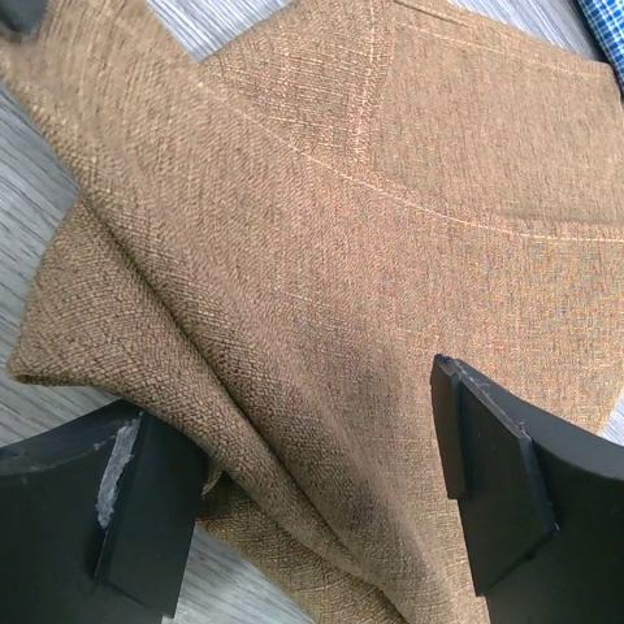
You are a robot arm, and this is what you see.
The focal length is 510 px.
What distance lies between the cloth at pixel (382,185) and the tips of the gripper?
=> 78 mm
